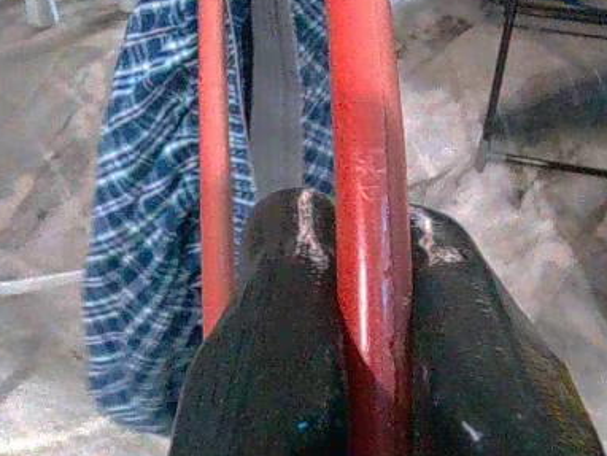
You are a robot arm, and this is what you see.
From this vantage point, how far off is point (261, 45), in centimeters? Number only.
19.6
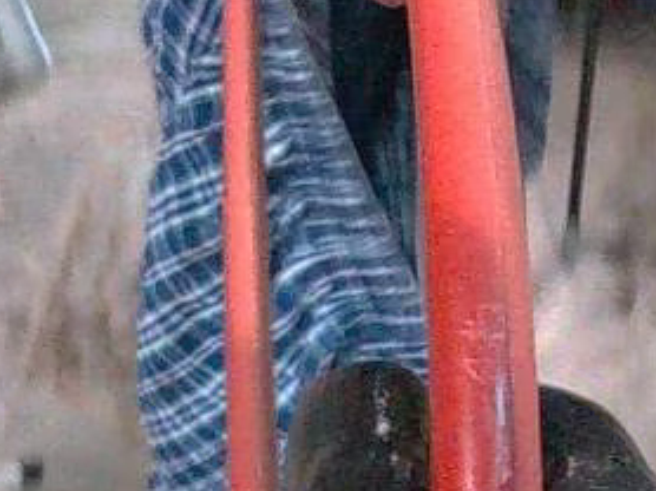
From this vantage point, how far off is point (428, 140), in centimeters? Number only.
8.6
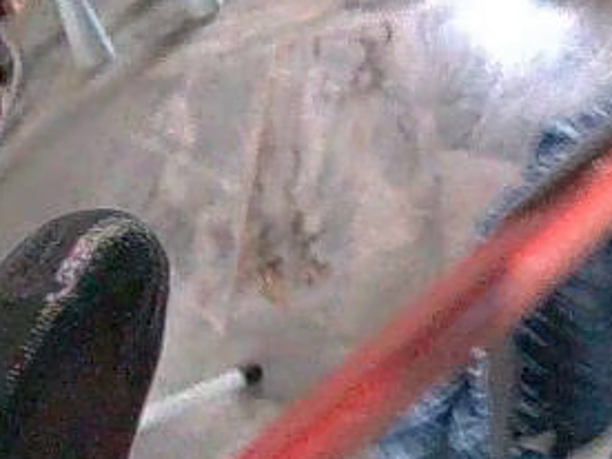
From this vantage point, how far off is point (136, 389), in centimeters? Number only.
9.6
